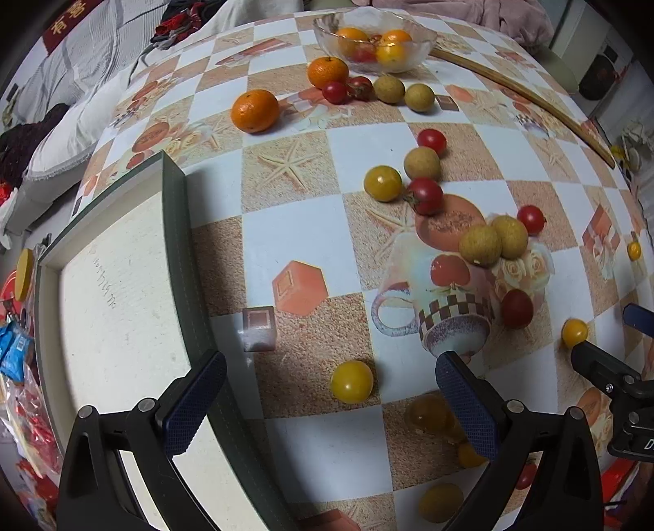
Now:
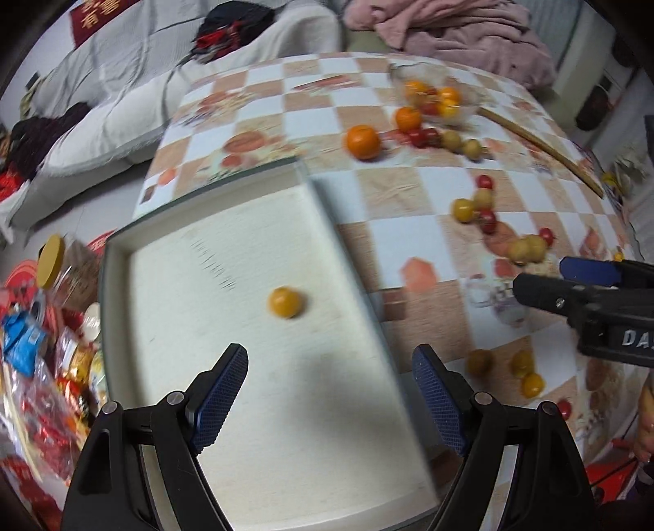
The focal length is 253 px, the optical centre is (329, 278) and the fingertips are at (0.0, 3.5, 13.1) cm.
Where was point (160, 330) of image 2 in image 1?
[77, 345]
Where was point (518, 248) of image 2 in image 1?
[476, 239]
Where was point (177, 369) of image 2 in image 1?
[87, 382]
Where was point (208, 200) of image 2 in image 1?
[101, 213]
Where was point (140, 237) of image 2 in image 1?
[63, 254]
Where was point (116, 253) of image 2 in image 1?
[47, 272]
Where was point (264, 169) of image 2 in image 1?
[135, 173]
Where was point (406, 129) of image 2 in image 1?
[321, 84]
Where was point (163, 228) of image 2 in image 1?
[78, 244]
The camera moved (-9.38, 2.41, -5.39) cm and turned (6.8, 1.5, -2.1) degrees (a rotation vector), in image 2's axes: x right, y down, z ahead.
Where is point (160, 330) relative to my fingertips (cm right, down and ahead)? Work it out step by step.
Match in image 1: (77, 345)
Lens distortion: too large to triangulate
Depth by eye ≈ 17.6 cm
Right of the camera ≈ -14.3 cm
Down from the camera ≈ 4.3 cm
Offset = (right, down, depth) − fingertips = (-14.3, 4.3, 17.6) − (0.0, 3.5, 13.1) = (-14.3, 0.8, 4.5) cm
Is that point where the fingertips would close? no
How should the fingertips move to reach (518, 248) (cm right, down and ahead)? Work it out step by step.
Match in image 1: (476, 239)
Lens distortion: too large to triangulate
Depth by eye ≈ 18.0 cm
Right of the camera ≈ 17.1 cm
Down from the camera ≈ -2.7 cm
Offset = (right, down, depth) − fingertips = (17.1, -2.7, 18.0) − (0.0, 3.5, 13.1) = (17.1, -6.2, 4.9) cm
Is that point where the fingertips would close? no
